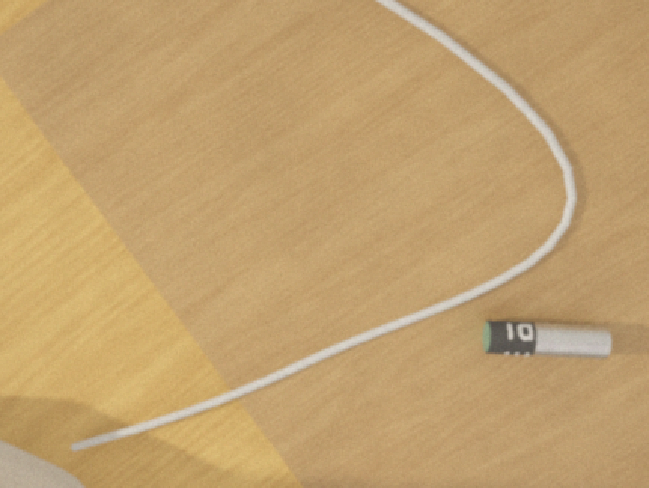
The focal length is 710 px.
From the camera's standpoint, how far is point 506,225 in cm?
37.9

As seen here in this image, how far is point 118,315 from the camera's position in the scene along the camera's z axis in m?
0.39

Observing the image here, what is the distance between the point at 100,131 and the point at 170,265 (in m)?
0.08

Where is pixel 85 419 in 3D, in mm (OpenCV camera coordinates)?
(-138, 101, 404)

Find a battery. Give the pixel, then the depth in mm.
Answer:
(547,339), 372 mm

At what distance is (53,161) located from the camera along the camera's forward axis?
14.82 inches

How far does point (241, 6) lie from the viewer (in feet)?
1.18

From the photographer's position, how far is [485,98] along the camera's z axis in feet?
1.21

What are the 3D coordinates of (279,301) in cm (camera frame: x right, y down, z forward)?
(-2.5, 3.2, 38.8)

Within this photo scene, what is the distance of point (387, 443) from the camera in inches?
15.87

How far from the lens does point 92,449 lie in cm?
40.7

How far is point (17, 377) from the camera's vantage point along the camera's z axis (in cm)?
39.9

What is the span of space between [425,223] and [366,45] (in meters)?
0.10
